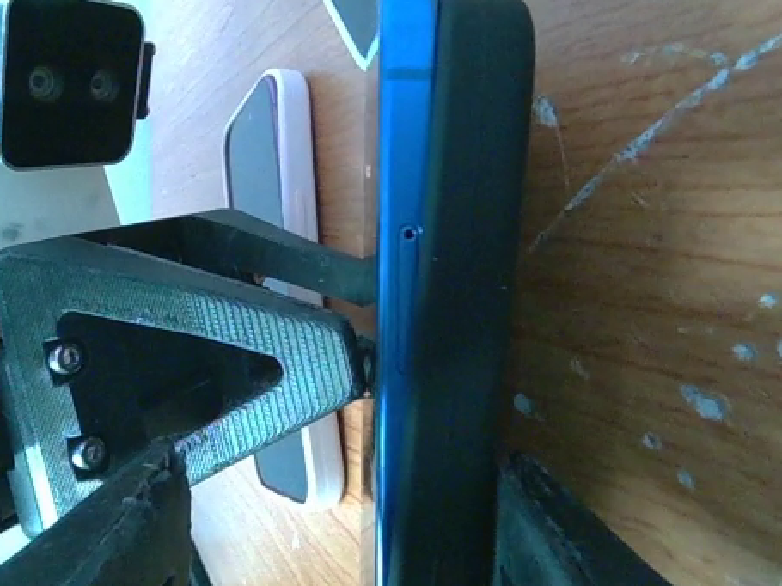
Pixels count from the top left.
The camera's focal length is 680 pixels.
Give the depth of the black rubbery phone case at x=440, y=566 relative to the camera. Use m. Format: JSON
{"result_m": 0.087}
In the wrist cam, what up/down offset separates the end effector's pointing axis from the black rubbery phone case? Use m. Format: JSON Use signs: + is down.
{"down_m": 0.004}
Would lining up on the black rubbery phone case mean heading right? Format: JSON
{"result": true}
